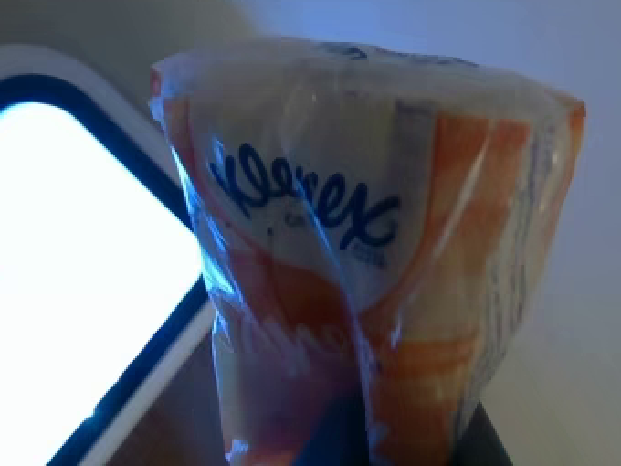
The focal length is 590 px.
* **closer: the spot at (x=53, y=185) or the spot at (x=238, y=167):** the spot at (x=238, y=167)
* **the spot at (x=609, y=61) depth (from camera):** 135 millimetres
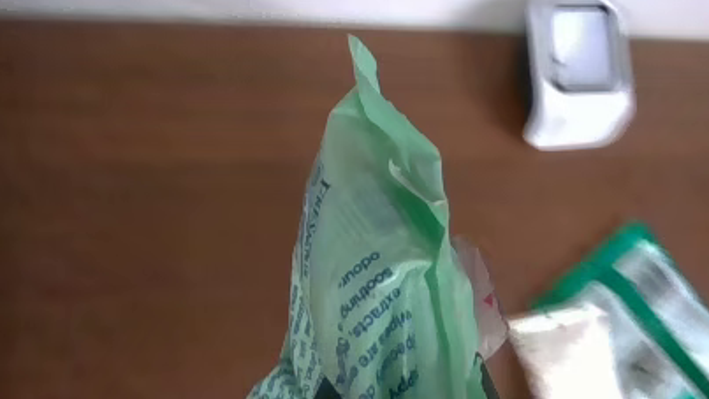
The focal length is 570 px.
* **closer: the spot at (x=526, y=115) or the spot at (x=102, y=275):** the spot at (x=102, y=275)
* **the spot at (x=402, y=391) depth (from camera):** 75 millimetres
